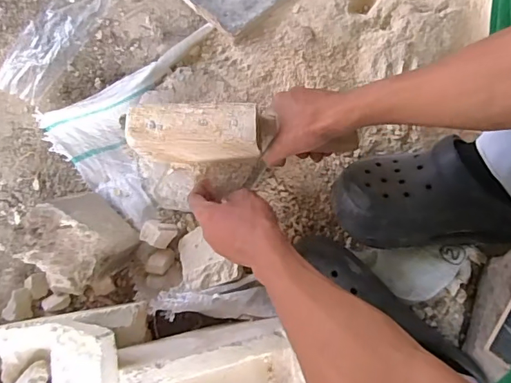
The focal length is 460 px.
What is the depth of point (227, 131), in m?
0.483
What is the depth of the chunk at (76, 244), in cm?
57.7
